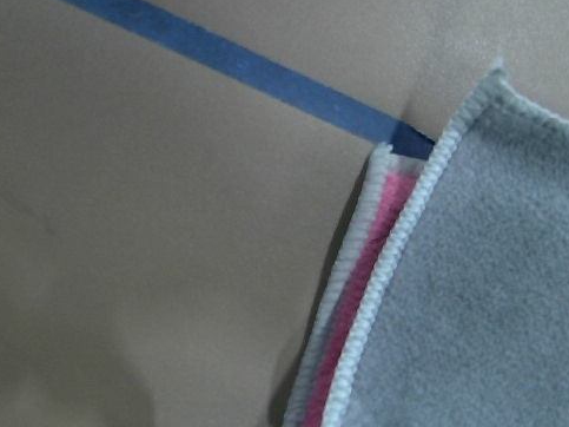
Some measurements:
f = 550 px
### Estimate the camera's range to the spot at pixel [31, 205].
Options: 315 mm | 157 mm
157 mm

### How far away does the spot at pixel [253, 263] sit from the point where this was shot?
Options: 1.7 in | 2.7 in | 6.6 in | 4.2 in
6.6 in

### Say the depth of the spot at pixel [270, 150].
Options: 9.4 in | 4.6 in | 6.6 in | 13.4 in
6.6 in

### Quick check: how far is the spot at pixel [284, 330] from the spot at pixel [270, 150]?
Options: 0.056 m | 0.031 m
0.056 m

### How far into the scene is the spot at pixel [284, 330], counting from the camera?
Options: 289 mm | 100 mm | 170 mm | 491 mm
170 mm

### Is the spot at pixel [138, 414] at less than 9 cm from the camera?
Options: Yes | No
No

